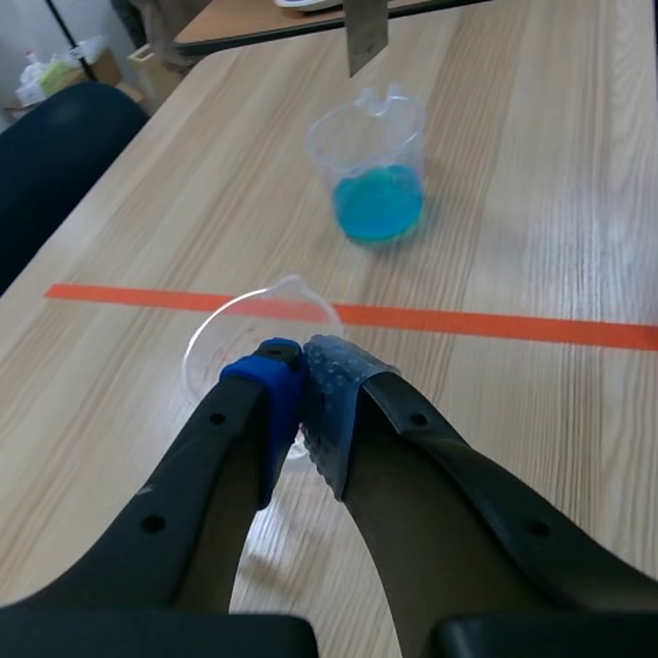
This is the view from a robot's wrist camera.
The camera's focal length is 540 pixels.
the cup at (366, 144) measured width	7.5 cm
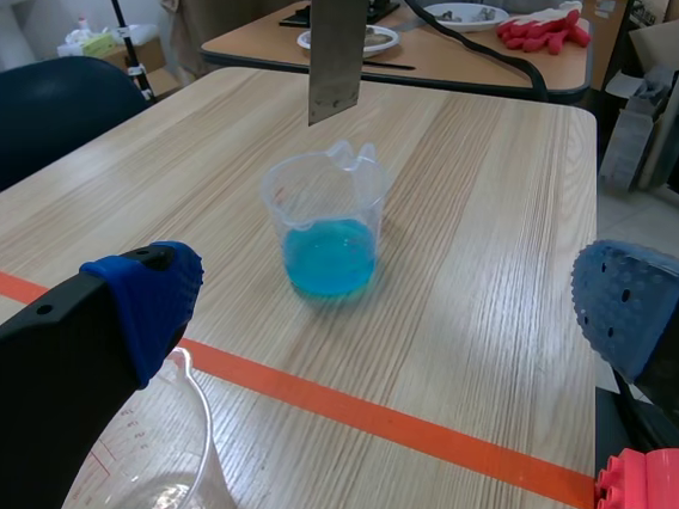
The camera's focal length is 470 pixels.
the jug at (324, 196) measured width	7.7 cm
